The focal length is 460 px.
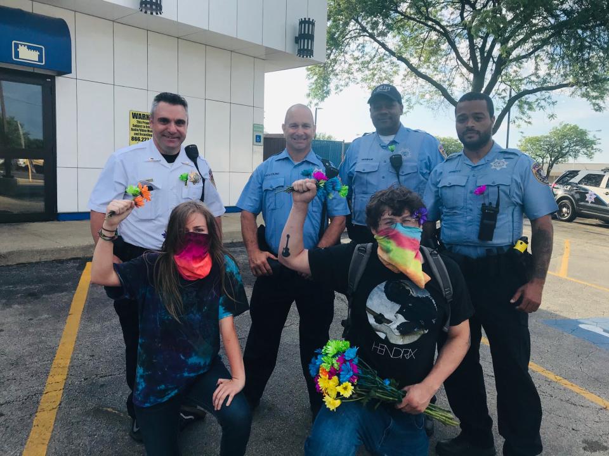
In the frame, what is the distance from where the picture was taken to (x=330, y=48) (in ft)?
63.5

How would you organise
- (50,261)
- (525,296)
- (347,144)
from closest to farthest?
(525,296) → (50,261) → (347,144)

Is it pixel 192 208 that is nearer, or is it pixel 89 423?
pixel 192 208

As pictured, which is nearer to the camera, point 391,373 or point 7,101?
point 391,373

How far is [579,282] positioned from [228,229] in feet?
20.5

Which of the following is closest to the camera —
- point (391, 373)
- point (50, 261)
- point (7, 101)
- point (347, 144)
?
point (391, 373)

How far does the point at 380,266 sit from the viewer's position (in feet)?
6.85

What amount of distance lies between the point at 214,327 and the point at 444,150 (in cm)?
232

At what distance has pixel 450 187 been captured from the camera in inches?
109

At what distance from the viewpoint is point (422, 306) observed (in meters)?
2.01

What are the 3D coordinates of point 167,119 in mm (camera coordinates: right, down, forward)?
(-793, -631, 2648)

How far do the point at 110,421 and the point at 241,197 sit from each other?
1.65m

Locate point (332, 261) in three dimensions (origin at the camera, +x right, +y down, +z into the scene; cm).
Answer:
(13, 16, 219)

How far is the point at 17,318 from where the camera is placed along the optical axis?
14.3 feet

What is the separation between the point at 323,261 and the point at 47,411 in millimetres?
2069

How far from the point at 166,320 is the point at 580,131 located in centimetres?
8753

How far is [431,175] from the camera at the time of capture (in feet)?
9.74

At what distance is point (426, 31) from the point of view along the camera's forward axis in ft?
59.4

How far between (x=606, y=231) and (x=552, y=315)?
35.2 feet

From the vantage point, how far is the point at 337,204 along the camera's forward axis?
3.06 meters

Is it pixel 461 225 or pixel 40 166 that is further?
pixel 40 166

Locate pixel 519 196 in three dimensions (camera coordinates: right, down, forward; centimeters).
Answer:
(123, -18, 261)

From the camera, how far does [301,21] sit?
443 inches
